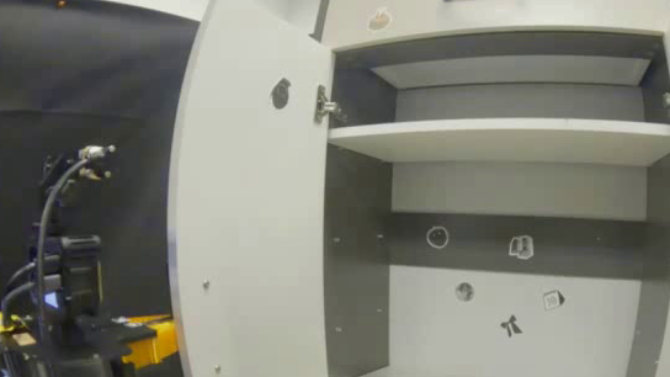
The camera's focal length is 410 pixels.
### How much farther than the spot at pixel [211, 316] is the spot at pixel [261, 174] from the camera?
8.9 centimeters

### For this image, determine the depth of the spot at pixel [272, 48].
46.6 centimeters

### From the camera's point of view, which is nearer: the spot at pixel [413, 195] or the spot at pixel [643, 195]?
the spot at pixel [643, 195]

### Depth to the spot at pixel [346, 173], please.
67.1 centimeters

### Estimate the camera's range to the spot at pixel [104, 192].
113.1 centimeters

